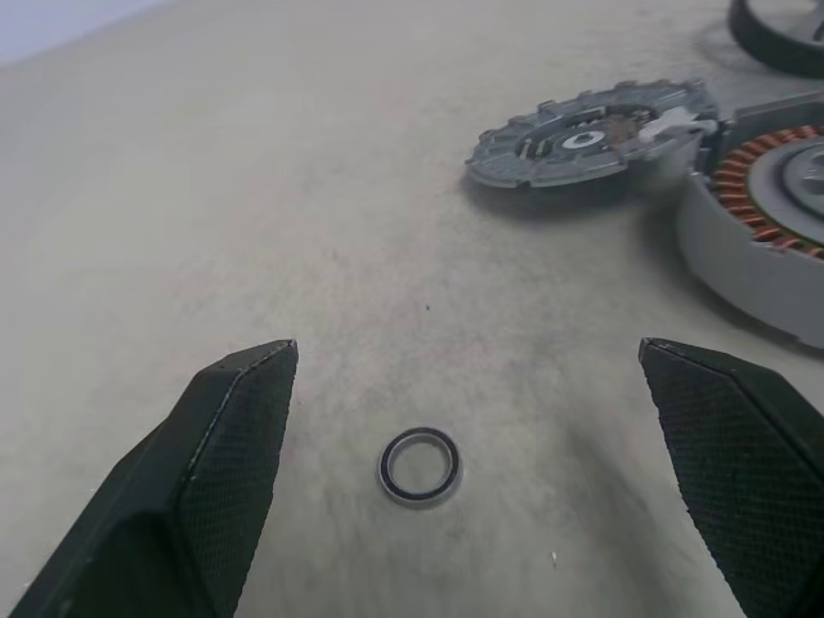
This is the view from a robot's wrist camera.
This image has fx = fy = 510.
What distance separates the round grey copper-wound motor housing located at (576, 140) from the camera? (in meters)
Somewhere near 0.187 m.
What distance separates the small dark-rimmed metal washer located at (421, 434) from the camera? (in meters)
Somewhere near 0.124 m.
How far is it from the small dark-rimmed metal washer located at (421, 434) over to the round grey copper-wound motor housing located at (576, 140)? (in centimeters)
Around 12.7 cm, point to point.
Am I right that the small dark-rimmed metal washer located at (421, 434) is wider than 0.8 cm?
yes
